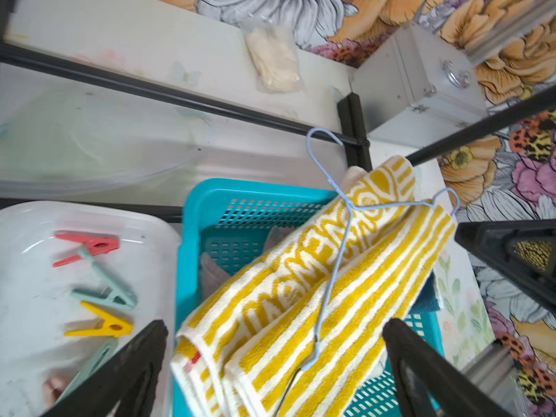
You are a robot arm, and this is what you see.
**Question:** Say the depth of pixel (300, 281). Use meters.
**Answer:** I'd say 0.241 meters.

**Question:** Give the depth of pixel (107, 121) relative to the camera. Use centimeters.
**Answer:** The depth is 29.6 centimeters.

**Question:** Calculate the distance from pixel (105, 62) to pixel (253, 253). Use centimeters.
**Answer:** I'd say 31.7 centimeters.

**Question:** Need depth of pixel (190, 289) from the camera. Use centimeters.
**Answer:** Its depth is about 20.0 centimeters.

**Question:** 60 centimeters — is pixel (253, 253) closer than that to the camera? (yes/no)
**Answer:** yes

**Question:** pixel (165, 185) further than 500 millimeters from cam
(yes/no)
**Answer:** no

